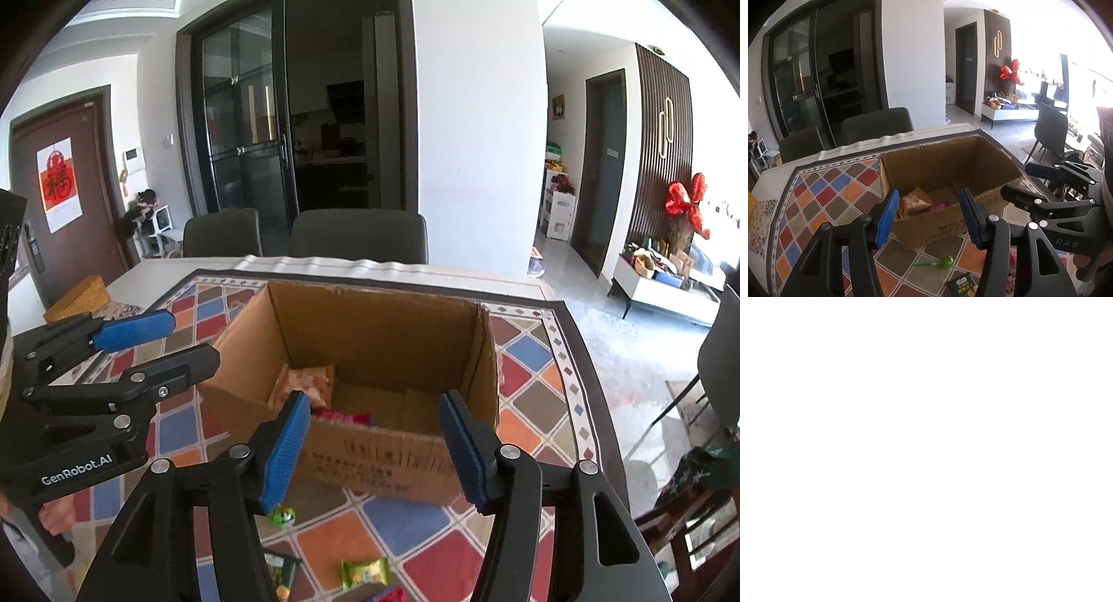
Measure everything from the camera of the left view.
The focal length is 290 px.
estimated depth of the tabletop at (532, 353): 40 centimetres
point (600, 342) depth (from camera): 141 centimetres
nearer of point (142, 377) and point (386, 406): Point (142, 377)
